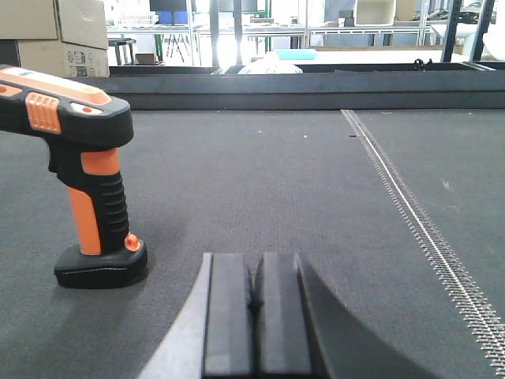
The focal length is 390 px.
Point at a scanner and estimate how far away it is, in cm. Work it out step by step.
Pixel: (79, 174)
Opposite edges: (61, 77), (84, 288)
Apparent size = √((84 − 61)² + (288 − 77)²) = 212 px
Actual size ≈ 17.6 cm
Distance from the camera = focal length × actual size / apparent size = 390 × 17.6 / 212 = 32.4 cm
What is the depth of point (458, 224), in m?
0.433
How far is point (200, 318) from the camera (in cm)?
8.4
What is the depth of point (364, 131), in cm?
75.8
